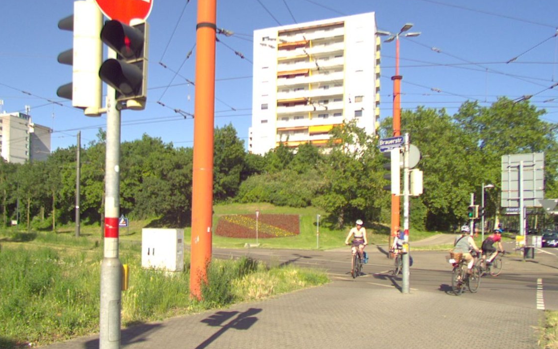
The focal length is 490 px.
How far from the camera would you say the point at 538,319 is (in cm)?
874

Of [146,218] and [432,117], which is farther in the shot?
[432,117]

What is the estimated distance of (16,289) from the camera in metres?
7.46

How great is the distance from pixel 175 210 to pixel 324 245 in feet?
74.9

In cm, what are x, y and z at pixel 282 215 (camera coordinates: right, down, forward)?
(33, 461, 5654)

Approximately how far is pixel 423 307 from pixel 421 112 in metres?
71.2

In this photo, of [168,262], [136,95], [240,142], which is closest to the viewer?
[136,95]

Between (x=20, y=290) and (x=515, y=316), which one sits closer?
(x=20, y=290)

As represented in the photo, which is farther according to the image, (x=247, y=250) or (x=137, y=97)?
(x=247, y=250)

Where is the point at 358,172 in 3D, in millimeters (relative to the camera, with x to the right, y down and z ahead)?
(7770, -138, 51832)

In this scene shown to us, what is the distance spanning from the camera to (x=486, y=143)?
7537 cm

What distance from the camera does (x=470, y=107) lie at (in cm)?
7854

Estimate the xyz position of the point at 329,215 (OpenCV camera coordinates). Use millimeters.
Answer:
(5578, 4612, 57007)

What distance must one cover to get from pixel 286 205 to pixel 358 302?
49265 mm

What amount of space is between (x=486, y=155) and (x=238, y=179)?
35.3 meters

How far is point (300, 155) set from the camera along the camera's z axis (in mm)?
70094

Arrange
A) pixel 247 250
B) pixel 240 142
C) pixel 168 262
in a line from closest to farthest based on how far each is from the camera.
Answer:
pixel 168 262 → pixel 247 250 → pixel 240 142

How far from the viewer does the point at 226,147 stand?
2347 inches

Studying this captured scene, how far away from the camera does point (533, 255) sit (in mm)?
28593

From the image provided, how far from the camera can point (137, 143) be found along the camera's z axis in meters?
75.3

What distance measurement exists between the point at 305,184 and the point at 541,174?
30.2 metres

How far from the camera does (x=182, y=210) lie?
2042 inches

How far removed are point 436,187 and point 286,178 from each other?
2361cm
